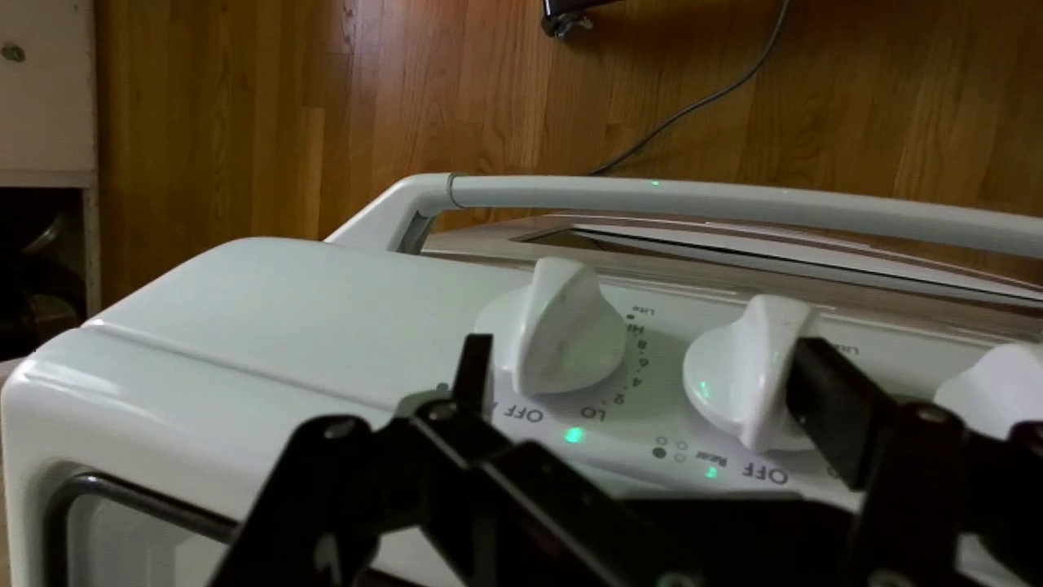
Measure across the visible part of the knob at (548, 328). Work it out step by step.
Real size ≈ 3.7 cm
Edges: (524, 287), (583, 387)
Size in the image = √((583 − 524)² + (387 − 287)²) = 116 px
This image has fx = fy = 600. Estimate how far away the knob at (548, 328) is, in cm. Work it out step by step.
Depth = focal length × real size / size in the image = 600 × 3.7 / 116 = 19.1 cm
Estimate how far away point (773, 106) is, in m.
0.960
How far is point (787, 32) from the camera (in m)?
0.938
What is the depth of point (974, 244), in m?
0.244
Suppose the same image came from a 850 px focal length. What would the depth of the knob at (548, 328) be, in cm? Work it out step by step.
Depth = focal length × real size / size in the image = 850 × 3.7 / 116 = 27.1 cm
